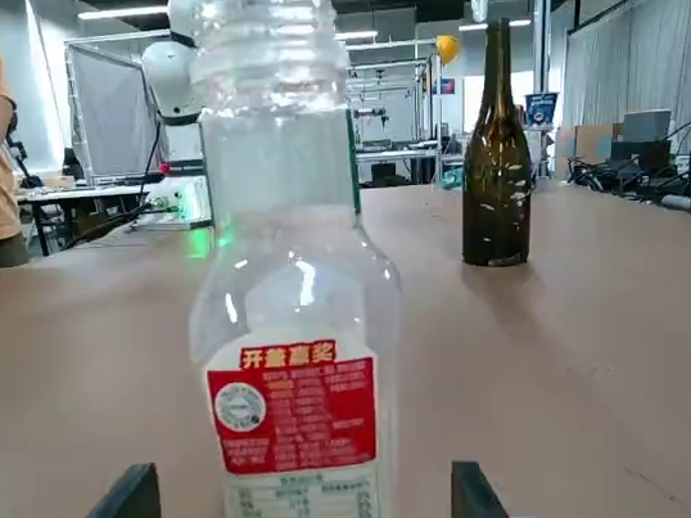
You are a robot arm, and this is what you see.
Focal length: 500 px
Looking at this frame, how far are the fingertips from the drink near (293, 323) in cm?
6.0 cm.

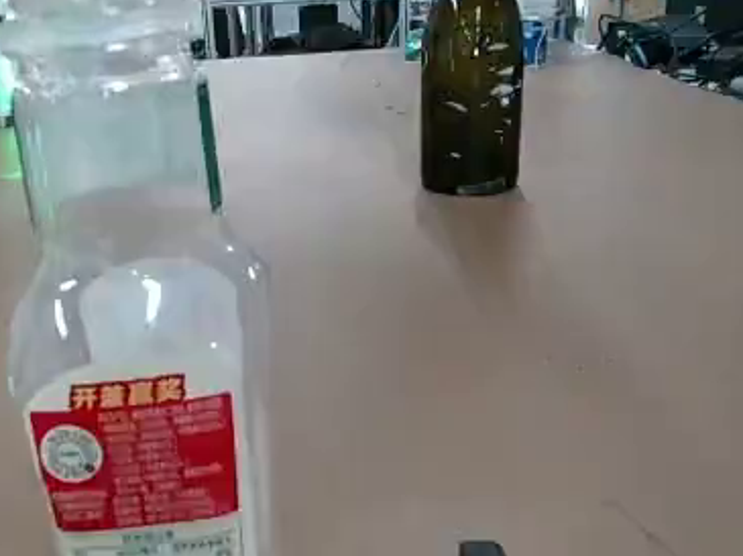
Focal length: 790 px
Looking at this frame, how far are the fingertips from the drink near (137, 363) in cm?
4.1 cm.

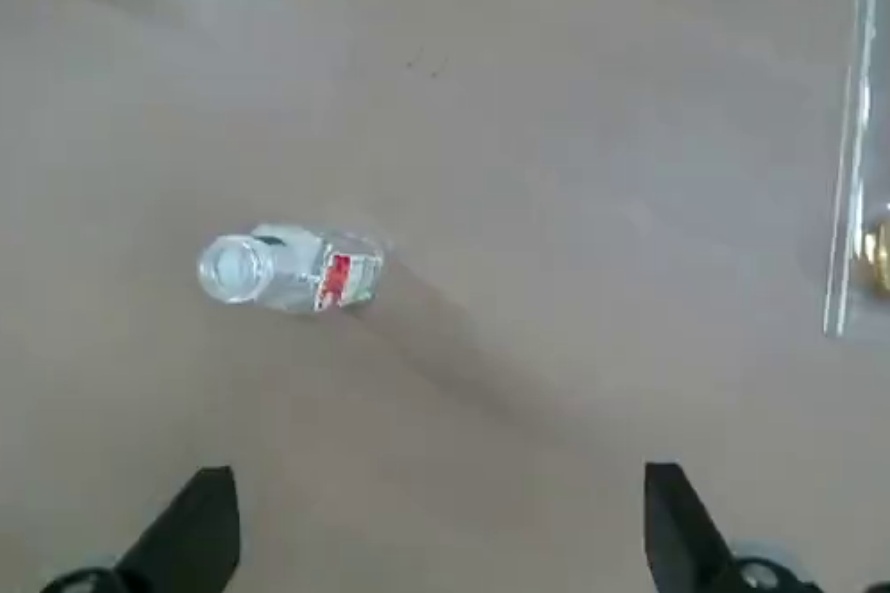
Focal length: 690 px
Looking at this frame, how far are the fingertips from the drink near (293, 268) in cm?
32.4 cm.

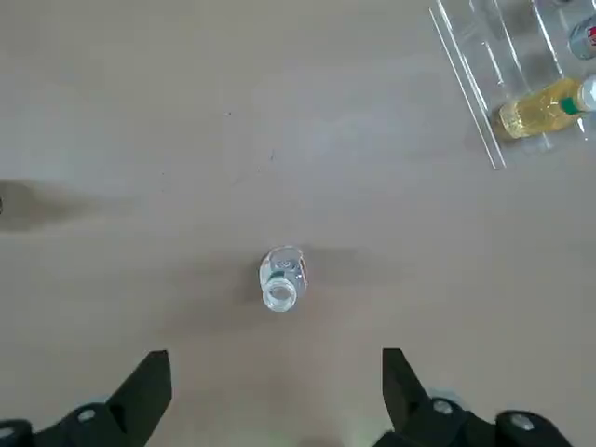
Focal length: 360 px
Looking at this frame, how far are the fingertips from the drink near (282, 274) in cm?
32.3 cm.

